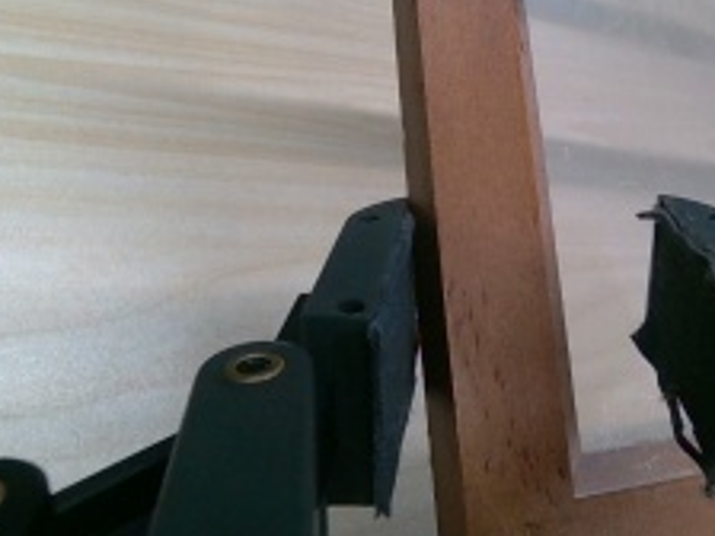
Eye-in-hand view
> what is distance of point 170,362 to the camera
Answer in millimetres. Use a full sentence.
Looking through the camera, point 170,362 is about 143 millimetres away.
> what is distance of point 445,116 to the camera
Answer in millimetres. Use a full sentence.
Looking through the camera, point 445,116 is about 103 millimetres away.
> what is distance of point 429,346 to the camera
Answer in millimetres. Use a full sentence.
Looking through the camera, point 429,346 is about 96 millimetres away.
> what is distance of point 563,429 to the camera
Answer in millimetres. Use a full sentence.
Looking through the camera, point 563,429 is about 93 millimetres away.
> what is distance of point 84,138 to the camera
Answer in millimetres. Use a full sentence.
Looking through the camera, point 84,138 is about 166 millimetres away.
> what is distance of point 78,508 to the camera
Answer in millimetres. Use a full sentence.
Looking through the camera, point 78,508 is about 70 millimetres away.
